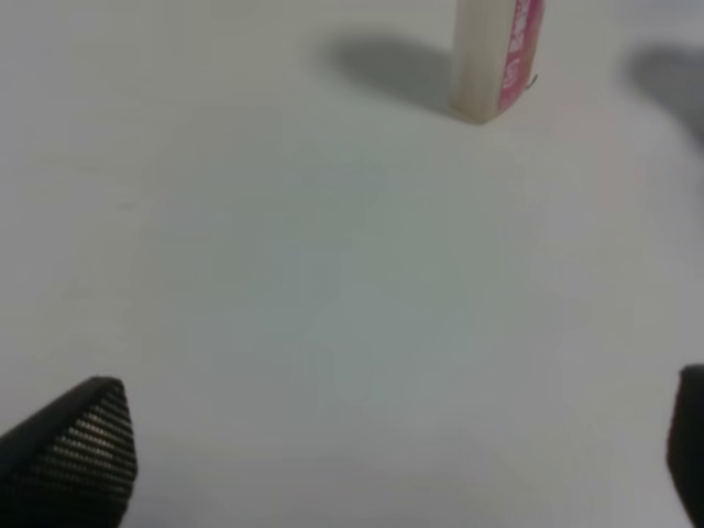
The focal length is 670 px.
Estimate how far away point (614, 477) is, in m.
0.31
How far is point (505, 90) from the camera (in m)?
0.46
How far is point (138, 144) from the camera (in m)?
0.48
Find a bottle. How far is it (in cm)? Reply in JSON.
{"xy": [497, 32], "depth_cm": 41.0}
